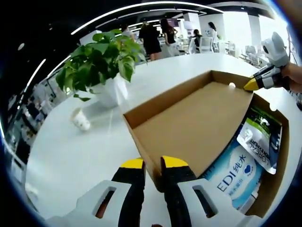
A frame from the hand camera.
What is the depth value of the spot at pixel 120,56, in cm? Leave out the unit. 30
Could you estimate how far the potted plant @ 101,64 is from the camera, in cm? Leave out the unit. 26
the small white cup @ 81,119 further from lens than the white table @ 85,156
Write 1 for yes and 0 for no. 1
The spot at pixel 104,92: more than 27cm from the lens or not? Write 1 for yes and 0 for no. 1
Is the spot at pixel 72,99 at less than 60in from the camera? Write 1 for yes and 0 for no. 1
